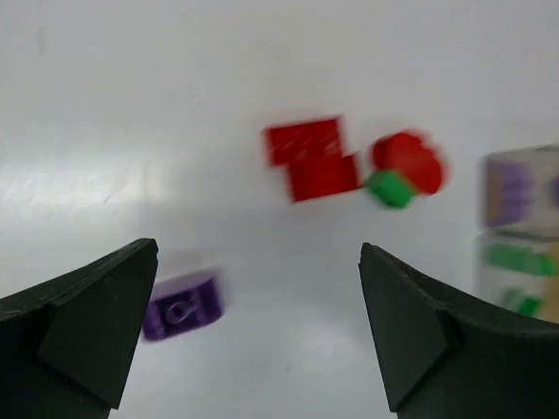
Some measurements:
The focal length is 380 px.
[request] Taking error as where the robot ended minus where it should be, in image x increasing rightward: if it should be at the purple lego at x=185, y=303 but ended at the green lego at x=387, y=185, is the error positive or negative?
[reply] Positive
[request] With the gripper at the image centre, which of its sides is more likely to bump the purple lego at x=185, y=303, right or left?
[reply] Left
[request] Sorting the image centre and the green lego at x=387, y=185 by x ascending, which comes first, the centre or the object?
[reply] The centre
